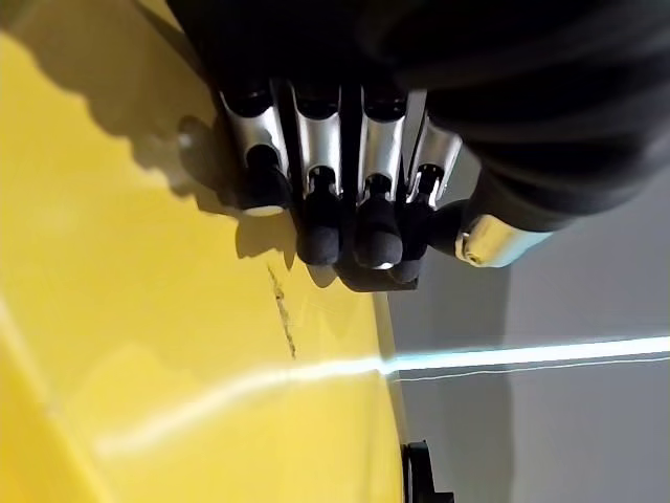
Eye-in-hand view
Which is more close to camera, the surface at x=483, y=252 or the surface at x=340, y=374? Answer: surface at x=483, y=252
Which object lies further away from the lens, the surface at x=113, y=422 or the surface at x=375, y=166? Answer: surface at x=375, y=166
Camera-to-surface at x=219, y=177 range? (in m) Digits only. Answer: 0.084
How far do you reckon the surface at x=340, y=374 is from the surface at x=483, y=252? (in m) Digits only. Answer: 0.109
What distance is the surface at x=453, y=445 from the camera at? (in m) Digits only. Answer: 0.889
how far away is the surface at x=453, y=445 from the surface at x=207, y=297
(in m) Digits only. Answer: 0.997
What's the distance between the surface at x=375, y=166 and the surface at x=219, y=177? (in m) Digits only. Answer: 0.044
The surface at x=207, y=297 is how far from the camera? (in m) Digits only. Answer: 0.070
